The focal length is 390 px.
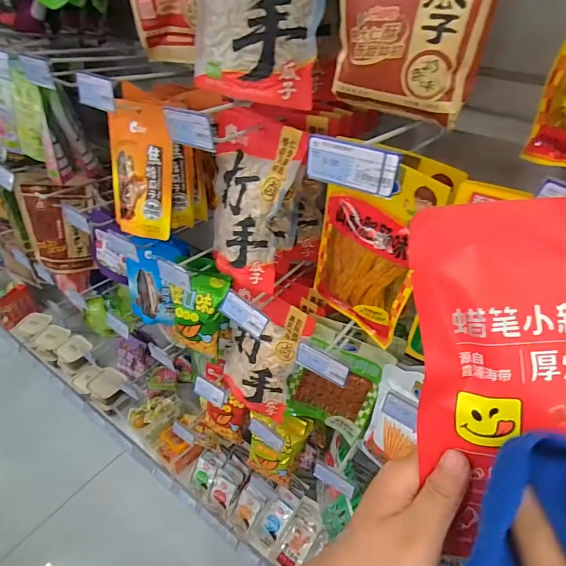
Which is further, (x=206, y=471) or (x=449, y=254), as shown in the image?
(x=206, y=471)

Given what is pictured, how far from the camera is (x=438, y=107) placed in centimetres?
42.1

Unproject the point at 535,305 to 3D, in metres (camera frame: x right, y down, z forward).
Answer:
(0.120, 0.011, 0.185)

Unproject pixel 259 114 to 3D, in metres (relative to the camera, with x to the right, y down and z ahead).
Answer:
(-0.036, -0.251, 0.597)

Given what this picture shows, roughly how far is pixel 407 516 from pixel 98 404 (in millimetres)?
1531

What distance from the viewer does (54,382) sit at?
1.666m

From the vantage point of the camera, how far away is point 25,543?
1.286 metres

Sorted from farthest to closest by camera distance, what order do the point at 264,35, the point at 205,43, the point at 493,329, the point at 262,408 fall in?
the point at 262,408
the point at 205,43
the point at 264,35
the point at 493,329

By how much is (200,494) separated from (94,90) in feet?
3.895

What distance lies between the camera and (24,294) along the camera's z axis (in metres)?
1.821

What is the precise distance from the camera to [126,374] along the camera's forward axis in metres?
1.515

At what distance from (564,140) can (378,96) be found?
19.6 cm

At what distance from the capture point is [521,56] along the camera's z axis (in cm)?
57.4

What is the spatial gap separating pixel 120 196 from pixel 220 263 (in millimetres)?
204

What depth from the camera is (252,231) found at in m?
0.601

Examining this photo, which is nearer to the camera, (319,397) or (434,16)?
(434,16)

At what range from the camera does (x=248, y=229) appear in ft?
1.985

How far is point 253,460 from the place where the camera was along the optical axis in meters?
0.884

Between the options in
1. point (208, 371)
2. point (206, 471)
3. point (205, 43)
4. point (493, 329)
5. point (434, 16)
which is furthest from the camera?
point (206, 471)

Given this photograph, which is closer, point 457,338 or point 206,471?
point 457,338

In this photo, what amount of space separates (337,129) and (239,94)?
0.567ft

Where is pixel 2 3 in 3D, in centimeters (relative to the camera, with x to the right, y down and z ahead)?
(-61.0, -60.6, 87.9)

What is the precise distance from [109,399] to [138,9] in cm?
126.1
